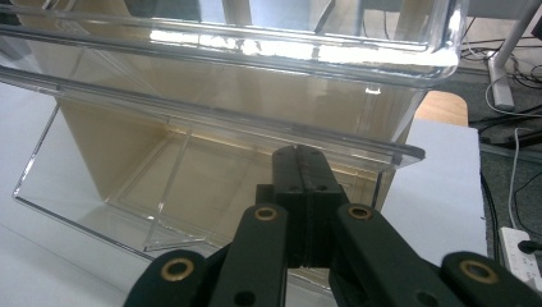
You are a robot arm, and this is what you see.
(1) Looking at this photo, would you say pixel (x=343, y=250) is nearer to the camera than pixel (x=527, y=142)? Answer yes or no.
Solution: Yes.
(2) Would you say pixel (x=197, y=143) is behind pixel (x=77, y=280), depth-wise, from the camera's view? Answer yes or no.
Solution: Yes.
(3) Kindly provide the distance between pixel (x=265, y=163) and pixel (x=423, y=166). (Unit: cm) Leave out the unit.
Solution: 17.1
(4) Find the distance between pixel (x=439, y=209) and the camera. (Unit: cm) Leave out the unit.
Solution: 26.3
(5) How far away does pixel (x=423, y=166) sit from the point where this was shot in cm? Leave out the unit.
Solution: 29.7
(6) Camera-to-pixel (x=265, y=163) range in cm? Leave out the unit.
Solution: 31.2
